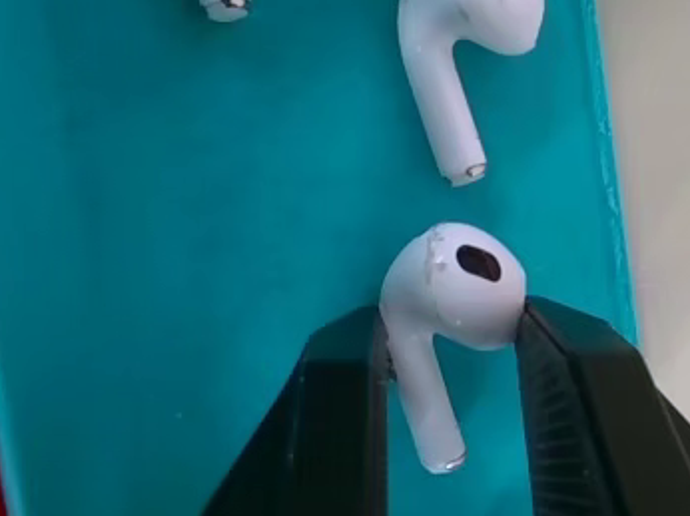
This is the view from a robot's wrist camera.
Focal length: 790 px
Find the distance between pixel (x=485, y=309) and the camera.
Answer:
around 0.093m
What is the direct line distance between pixel (x=292, y=38) and pixel (x=485, y=309)?
Answer:
around 0.049m
Find the distance between pixel (x=381, y=190) and the camera.
Answer:
around 0.111m
What distance is pixel (x=236, y=38) from the camera at?
Answer:
around 0.112m
What's the distance to pixel (x=477, y=204) from the camera position?
Answer:
around 0.114m
Give an estimate of the distance between pixel (x=439, y=178) and pixel (x=477, y=204).
Answer:
around 0.007m
What's the distance to pixel (x=194, y=236) from the camera position?
Answer:
around 0.112m
